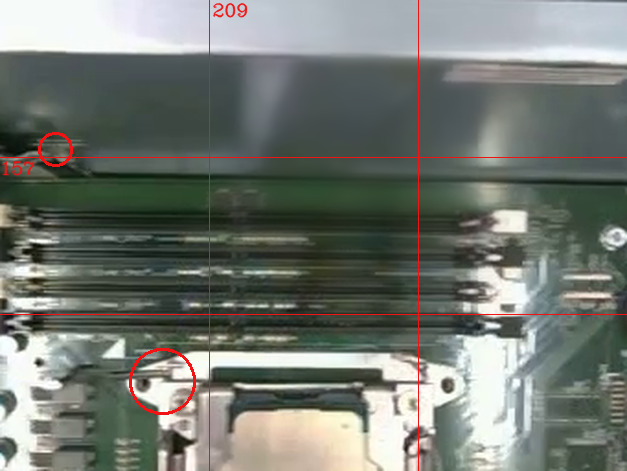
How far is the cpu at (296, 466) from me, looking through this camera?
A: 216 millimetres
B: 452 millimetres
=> A
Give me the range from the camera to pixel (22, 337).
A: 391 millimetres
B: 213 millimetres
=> B
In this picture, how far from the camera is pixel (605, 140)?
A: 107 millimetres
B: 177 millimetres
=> B
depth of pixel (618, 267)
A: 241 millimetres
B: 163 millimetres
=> A
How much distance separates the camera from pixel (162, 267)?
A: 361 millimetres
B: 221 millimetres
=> B
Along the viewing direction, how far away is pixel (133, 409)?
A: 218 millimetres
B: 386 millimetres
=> A
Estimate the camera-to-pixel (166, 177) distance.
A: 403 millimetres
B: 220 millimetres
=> B
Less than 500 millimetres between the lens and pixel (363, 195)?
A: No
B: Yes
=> B
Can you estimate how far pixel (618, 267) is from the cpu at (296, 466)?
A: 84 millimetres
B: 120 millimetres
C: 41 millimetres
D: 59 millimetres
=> B
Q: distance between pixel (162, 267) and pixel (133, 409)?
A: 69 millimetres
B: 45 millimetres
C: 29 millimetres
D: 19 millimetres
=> B
